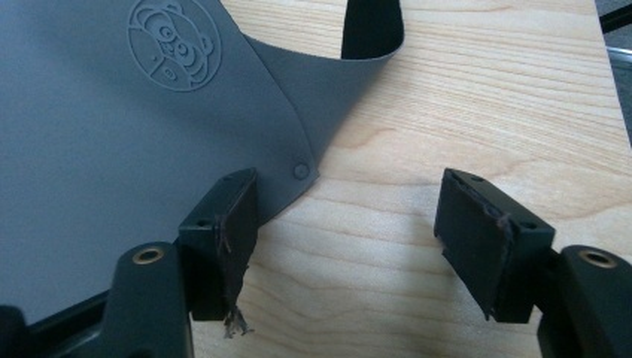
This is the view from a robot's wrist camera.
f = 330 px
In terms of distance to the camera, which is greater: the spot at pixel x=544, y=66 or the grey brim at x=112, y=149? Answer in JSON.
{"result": "spot at pixel x=544, y=66"}
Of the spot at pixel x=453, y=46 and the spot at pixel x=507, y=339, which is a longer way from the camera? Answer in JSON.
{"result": "spot at pixel x=453, y=46"}
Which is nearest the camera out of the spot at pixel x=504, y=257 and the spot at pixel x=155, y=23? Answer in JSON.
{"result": "spot at pixel x=504, y=257"}
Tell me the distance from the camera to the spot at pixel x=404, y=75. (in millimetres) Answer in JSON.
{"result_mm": 146}
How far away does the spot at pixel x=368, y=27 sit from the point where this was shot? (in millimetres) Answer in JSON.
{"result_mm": 160}
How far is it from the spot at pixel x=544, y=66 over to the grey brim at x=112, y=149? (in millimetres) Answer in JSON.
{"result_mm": 183}
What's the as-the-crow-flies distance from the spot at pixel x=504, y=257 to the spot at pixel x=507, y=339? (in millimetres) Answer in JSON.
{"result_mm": 52}
